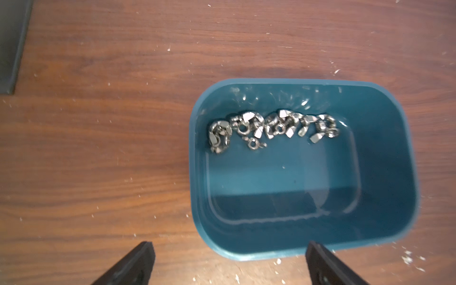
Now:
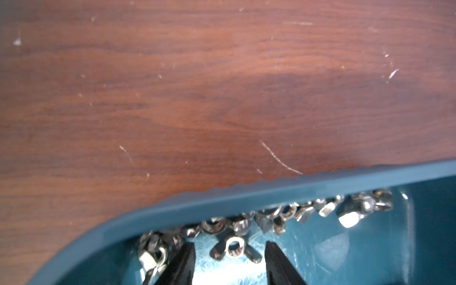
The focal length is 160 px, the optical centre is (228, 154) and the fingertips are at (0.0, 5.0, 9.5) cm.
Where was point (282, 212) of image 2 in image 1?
[278, 130]
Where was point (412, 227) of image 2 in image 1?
[354, 147]
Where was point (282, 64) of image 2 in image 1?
[277, 63]
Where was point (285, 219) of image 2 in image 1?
[279, 133]
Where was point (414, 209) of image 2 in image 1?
[353, 135]
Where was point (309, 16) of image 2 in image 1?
[290, 44]
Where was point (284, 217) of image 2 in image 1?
[278, 131]
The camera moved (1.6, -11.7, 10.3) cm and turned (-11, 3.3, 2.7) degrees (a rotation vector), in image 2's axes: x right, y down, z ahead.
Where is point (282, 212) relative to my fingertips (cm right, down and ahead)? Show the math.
In image 1: (278, 130)
Lens distortion: small
Without the rotation = (278, 130) rotated by (11, -3.3, -2.7) degrees = (268, 96)
Parallax in y = 96 - 212 = -116 px
Pixels from centre = 96 - 154 = -58 px
Depth = (focal length × move down - pixels from centre × move ahead) / parallax = (160 × (-11.7) - (-58) × 10.3) / (-116) = (-1872 - (-597.4)) / (-116) = -1274.6 / (-116) = 11.0 cm
Right of the camera ≈ 3.7 cm
Down from the camera ≈ 3.7 cm
Offset = (right, down, depth) - fingertips = (3.7, 3.7, 11.0) - (0.0, 5.0, 9.5) = (3.7, -1.3, 1.5) cm
If I closed now, would that point be between the fingertips? no
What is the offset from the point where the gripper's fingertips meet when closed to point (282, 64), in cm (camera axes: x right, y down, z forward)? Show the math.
In image 1: (277, 63)
Lens distortion: small, but non-square pixels can throw off triangulation
Depth ≈ 11.6 cm
Right of the camera ≈ 3.9 cm
Down from the camera ≈ -6.2 cm
Offset = (right, down, depth) - fingertips = (3.9, -6.2, 11.6) - (0.0, 5.0, 9.5) = (3.9, -11.2, 2.1) cm
If I closed now, would that point be between the fingertips? no
